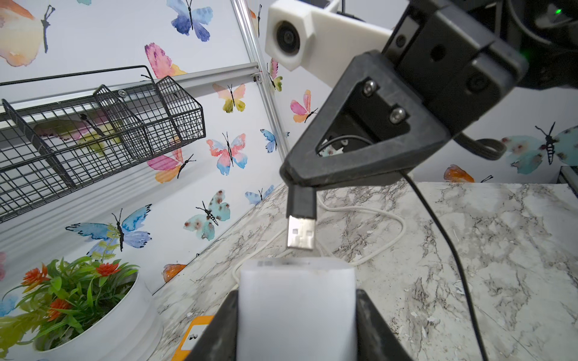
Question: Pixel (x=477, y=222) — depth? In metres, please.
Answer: It's about 0.377m away.

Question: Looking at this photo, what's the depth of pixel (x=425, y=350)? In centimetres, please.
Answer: It's 24.1cm away.

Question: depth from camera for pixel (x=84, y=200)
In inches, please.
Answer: Its depth is about 15.8in.

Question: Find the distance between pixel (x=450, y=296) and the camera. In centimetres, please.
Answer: About 28.3cm from the camera.

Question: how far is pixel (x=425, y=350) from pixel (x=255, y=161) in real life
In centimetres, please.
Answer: ~62.6cm

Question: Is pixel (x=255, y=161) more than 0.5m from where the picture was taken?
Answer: Yes

